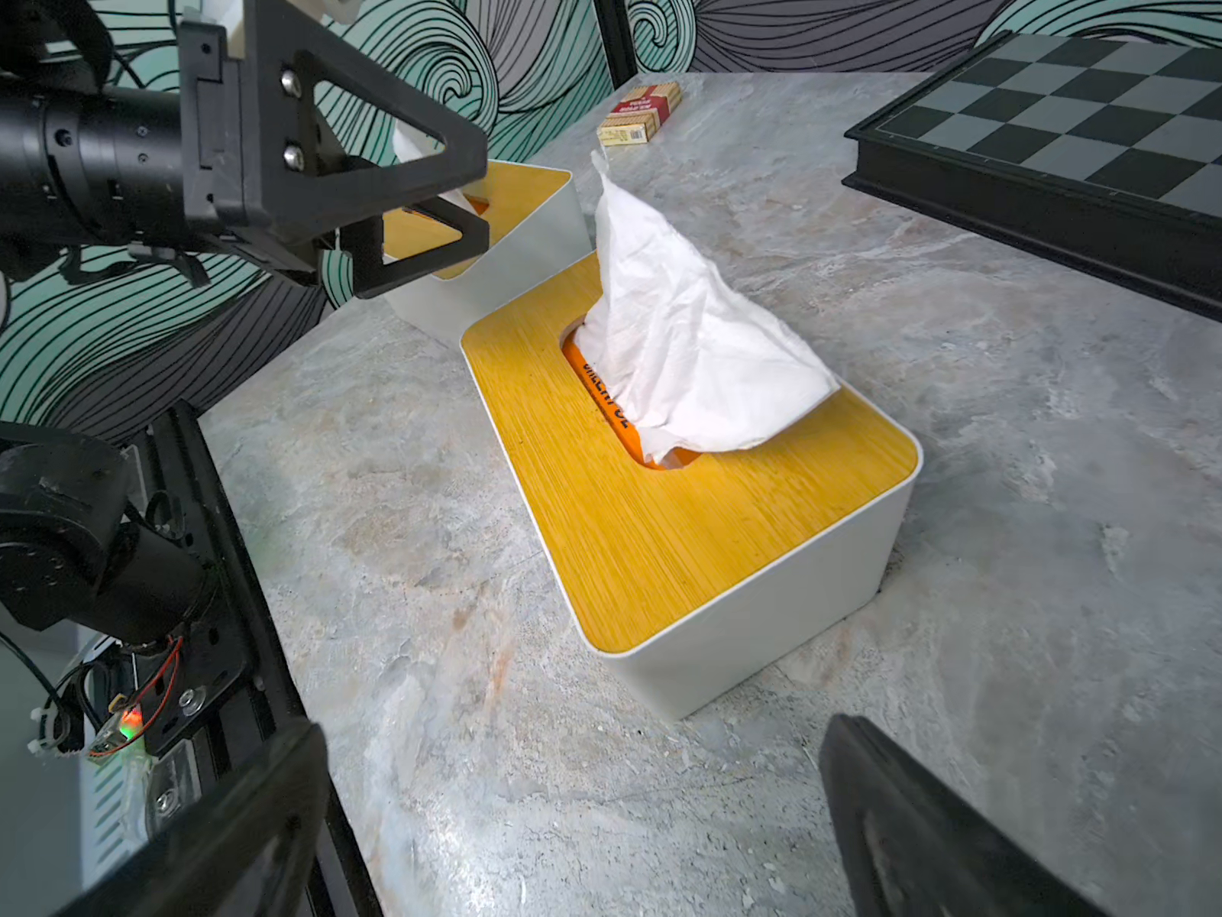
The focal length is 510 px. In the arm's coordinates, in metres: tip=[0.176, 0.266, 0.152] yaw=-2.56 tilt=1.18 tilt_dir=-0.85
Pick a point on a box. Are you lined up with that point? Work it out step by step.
Box: pixel (693, 539)
Going straight down, the gripper lands at: (695, 836)
Error right in the image ≈ 0.024 m
Error up in the image ≈ 0.071 m
Image right, in the arm's axes = (cos(yaw), sin(yaw)) = (cos(-2.56), sin(-2.56)) = (-0.836, -0.549)
Image up, in the arm's axes = (-sin(yaw), cos(yaw)) = (0.549, -0.836)
Move = error right × image right + error up × image up = 0.024 × (-0.836, -0.549) + 0.071 × (0.549, -0.836) = (0.019, -0.073) m
Target = tip + move = (0.176, 0.266) + (0.019, -0.073) = (0.195, 0.193) m
Distance to move = √(0.019² + (-0.073)²) = 0.075 m
Lined up (within 0.02 m)? 0.075 ≥ 0.02, so no
